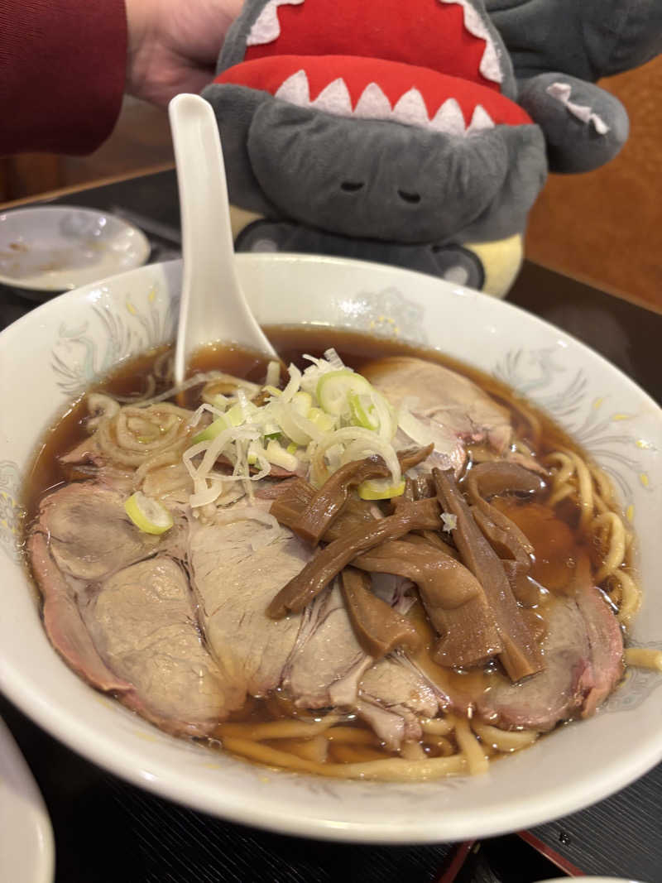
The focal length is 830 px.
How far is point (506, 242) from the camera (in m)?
0.382
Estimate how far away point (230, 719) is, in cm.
23.2
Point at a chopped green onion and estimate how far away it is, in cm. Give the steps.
Location: (340, 390)
Edges: (319, 402), (364, 377)
Size in pixels = sqrt((364 - 319)^2 + (402 - 377)^2) = 51 px
Physical size ≈ 1.9 cm
Depth = focal length * physical size / size in pixels = 830 * 1.9 / 51 = 30.9 cm
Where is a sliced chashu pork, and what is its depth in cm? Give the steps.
Location: (122, 609)
Edges: (50, 495), (201, 733)
Size in pixels = sqrt((201 - 50)^2 + (733 - 495)^2) = 282 px
Physical size ≈ 8.3 cm
Depth = focal length * physical size / size in pixels = 830 * 8.3 / 282 = 24.4 cm
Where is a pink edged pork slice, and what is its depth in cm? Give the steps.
Location: (440, 409)
Edges: (368, 363), (506, 449)
Size in pixels = sqrt((506 - 368)^2 + (449 - 363)^2) = 163 px
Physical size ≈ 6.6 cm
Depth = focal length * physical size / size in pixels = 830 * 6.6 / 163 = 33.6 cm
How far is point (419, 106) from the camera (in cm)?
33.6
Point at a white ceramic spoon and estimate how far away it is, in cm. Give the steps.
Location: (208, 238)
Edges: (192, 95), (218, 339)
Size in pixels = sqrt((218 - 192)^2 + (339 - 95)^2) = 245 px
Physical size ≈ 9.9 cm
Depth = focal length * physical size / size in pixels = 830 * 9.9 / 245 = 33.5 cm
